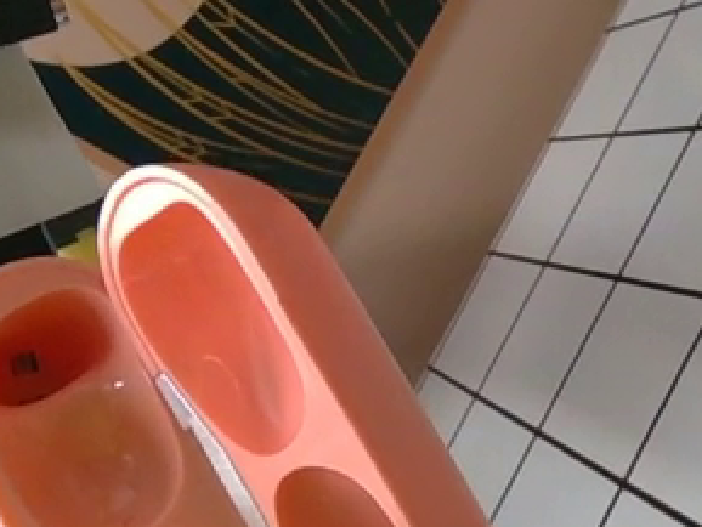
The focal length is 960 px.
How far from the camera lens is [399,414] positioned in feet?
0.279

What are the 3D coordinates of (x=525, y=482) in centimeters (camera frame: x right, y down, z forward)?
(9.7, 12.2, 52.2)

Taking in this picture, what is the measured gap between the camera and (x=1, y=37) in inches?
6.87

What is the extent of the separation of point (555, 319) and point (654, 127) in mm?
138

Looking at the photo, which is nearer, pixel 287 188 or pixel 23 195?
pixel 23 195

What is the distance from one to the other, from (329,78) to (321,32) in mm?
36

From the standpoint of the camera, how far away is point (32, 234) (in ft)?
0.583

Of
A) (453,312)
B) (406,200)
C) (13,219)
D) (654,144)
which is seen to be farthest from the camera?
(406,200)

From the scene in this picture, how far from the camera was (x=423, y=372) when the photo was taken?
2.423ft

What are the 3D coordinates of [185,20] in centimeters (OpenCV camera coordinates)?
(-12.3, -18.4, 75.8)

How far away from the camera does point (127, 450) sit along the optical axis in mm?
104

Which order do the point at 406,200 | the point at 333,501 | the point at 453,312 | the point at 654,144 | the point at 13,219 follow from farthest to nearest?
1. the point at 406,200
2. the point at 453,312
3. the point at 654,144
4. the point at 13,219
5. the point at 333,501

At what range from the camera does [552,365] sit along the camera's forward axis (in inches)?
22.16

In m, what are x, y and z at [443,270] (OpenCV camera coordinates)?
(0.079, 0.006, 0.806)

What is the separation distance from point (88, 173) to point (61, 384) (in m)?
0.090

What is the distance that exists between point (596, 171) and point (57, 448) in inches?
22.78

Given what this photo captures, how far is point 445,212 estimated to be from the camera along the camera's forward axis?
31.87 inches

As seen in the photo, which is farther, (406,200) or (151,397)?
(406,200)

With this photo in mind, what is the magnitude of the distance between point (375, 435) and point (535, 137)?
2.389ft

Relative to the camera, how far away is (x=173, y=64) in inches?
29.89

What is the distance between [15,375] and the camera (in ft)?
0.345

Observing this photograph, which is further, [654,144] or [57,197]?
[654,144]

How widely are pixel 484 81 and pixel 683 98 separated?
0.834ft
